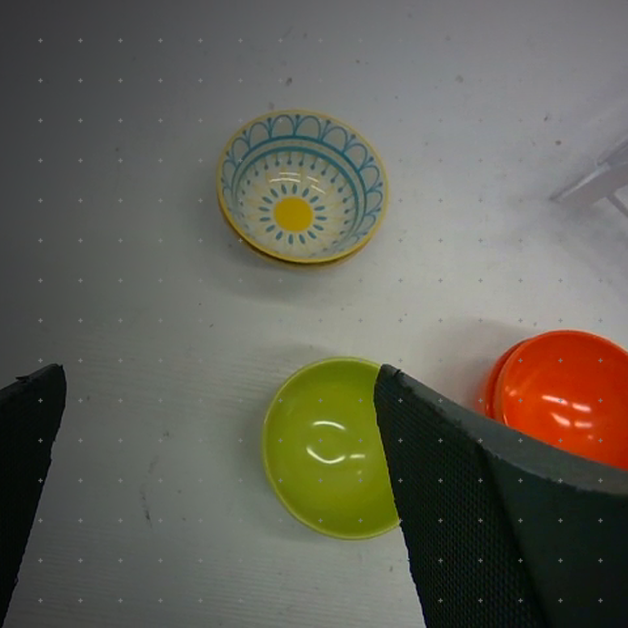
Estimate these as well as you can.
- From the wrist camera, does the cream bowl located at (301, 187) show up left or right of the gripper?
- right
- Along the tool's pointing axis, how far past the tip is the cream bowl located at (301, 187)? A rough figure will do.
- about 27 cm
